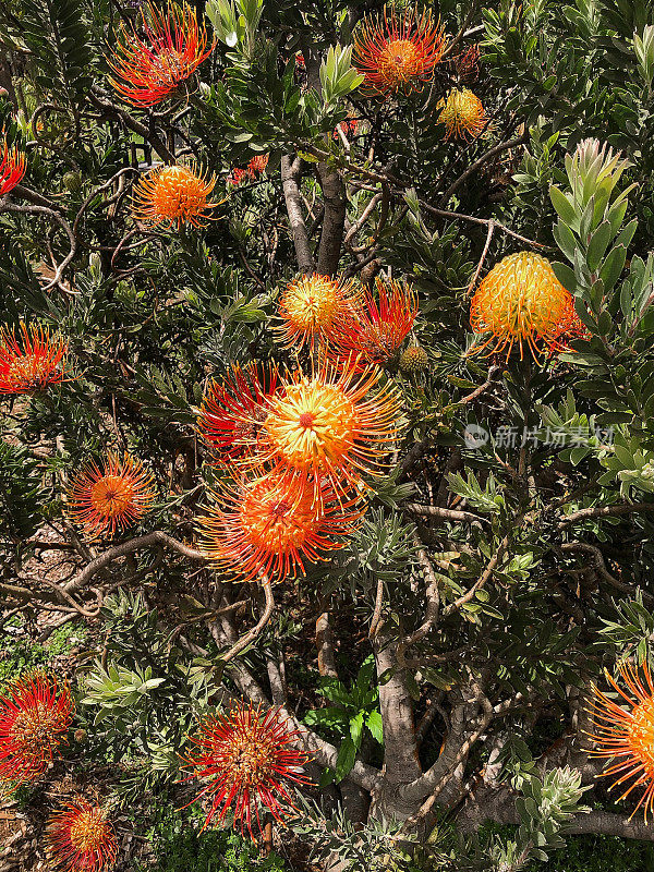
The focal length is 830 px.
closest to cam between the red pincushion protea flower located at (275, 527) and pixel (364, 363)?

the red pincushion protea flower located at (275, 527)

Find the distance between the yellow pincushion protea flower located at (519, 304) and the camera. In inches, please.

20.4 inches

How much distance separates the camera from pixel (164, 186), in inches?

25.6 inches

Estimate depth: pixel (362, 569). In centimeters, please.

60.5 centimeters

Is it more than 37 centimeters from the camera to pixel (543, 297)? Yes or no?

yes

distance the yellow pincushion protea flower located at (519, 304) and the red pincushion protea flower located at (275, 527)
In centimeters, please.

21.2 centimeters

